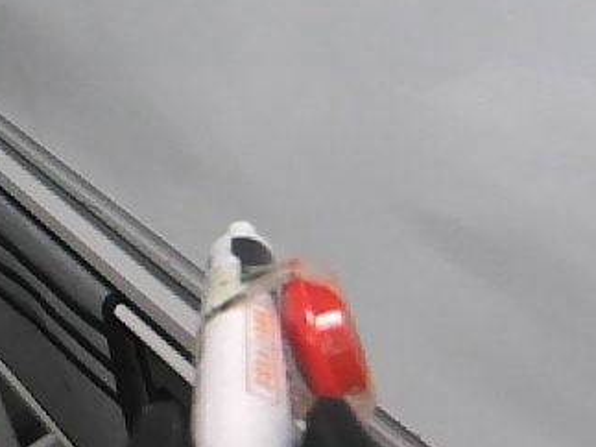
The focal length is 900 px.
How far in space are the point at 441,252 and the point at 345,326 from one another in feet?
0.553

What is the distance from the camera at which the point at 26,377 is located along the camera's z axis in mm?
872

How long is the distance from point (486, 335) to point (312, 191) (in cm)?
8.7

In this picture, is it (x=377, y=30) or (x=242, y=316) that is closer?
(x=242, y=316)

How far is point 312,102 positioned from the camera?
327 millimetres

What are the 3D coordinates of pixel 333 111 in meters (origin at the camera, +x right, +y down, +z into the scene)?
(0.012, -0.040, 0.321)

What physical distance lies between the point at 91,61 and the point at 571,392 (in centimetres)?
28.2

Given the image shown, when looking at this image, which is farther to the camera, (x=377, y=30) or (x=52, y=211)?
(x=52, y=211)

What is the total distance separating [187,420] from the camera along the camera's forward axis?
0.107 m

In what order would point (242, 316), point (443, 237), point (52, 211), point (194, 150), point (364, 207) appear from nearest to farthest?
point (242, 316), point (443, 237), point (364, 207), point (194, 150), point (52, 211)

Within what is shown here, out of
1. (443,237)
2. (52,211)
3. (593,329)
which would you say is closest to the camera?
(593,329)

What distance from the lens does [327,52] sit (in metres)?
0.309

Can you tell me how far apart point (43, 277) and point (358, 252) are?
14.98 inches

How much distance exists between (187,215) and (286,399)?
0.333 meters

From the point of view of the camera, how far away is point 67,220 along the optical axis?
1.908ft

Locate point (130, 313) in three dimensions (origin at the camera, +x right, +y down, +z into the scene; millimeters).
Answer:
(-111, 59, 592)

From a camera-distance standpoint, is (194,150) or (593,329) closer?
(593,329)

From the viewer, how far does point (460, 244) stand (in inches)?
11.92

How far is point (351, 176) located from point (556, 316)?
8.8cm

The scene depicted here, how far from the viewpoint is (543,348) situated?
0.295 meters

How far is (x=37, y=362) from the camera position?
80.1 cm

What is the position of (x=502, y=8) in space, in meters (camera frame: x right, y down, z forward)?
(0.055, -0.058, 0.248)

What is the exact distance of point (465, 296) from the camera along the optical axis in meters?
0.313
